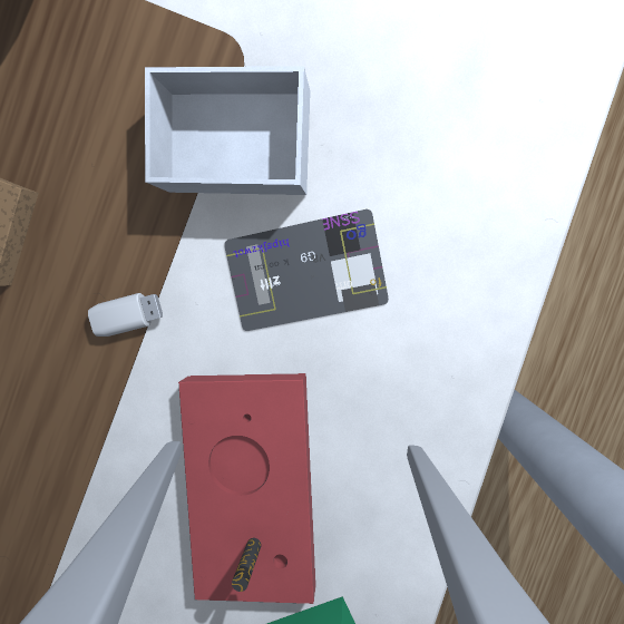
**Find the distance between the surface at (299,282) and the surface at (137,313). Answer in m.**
approx. 0.09 metres

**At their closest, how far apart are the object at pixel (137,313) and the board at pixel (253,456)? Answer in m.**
approx. 0.04 metres

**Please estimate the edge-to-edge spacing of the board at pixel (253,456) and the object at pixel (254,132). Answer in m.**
approx. 0.10 metres

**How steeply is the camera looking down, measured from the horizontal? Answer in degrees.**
approx. 82 deg

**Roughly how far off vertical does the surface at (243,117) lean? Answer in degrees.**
approx. 90 deg

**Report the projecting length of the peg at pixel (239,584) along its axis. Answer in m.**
approx. 0.03 metres

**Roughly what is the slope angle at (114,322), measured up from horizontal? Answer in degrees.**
approx. 2 deg

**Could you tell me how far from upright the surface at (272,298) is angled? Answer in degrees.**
approx. 90 deg

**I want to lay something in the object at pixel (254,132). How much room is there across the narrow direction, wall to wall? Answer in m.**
approx. 0.05 metres

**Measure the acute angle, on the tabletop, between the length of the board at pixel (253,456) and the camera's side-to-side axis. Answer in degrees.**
approx. 87 deg

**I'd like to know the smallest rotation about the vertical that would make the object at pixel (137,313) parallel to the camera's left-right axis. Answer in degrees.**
approx. 14 deg

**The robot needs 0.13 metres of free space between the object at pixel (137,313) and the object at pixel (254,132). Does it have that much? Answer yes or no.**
no

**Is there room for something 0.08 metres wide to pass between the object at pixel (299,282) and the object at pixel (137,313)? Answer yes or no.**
no

